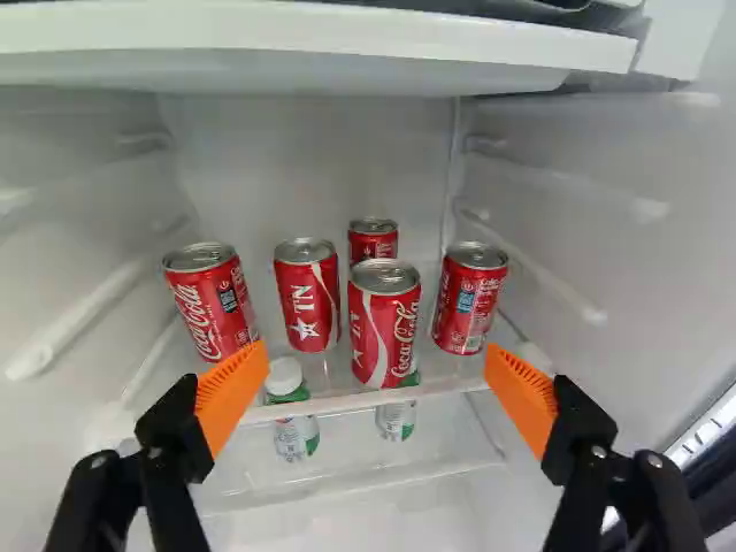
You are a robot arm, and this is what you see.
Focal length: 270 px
Who's farther from the camera here, the spot at pixel column 193, row 476 or the spot at pixel column 70, row 286? The spot at pixel column 70, row 286.
How far away does the spot at pixel column 552, row 461 sit from the point where this was shot? Around 11 centimeters.
Which is the more faraway one, the spot at pixel column 345, row 144 or the spot at pixel column 266, row 58? The spot at pixel column 345, row 144.
Quick one: depth of the spot at pixel column 556, row 36? Around 12 centimeters.
Give the depth of the spot at pixel column 547, row 403 relative to the camera. Around 12 centimeters.
